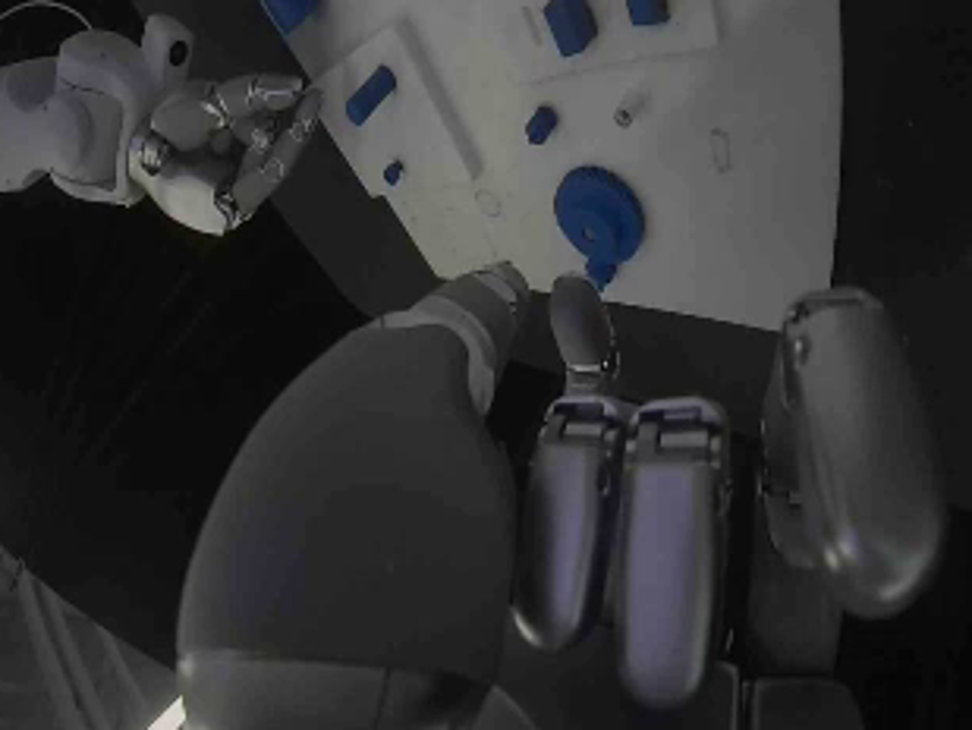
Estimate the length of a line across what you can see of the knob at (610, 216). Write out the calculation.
Real size ~ 5.4 cm
Edge pixels: (567, 241), (641, 199)
Size in pixels = sqrt((641 - 567)**2 + (241 - 199)**2) = 85 px
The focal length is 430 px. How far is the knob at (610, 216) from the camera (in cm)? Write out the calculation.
Depth = focal length * real size / size in pixels = 430 * 5.4 / 85 = 27.3 cm
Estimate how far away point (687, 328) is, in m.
0.310
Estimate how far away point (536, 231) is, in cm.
32.2
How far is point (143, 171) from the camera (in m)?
0.229
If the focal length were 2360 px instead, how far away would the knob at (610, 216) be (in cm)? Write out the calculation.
Depth = focal length * real size / size in pixels = 2360 * 5.4 / 85 = 149.9 cm
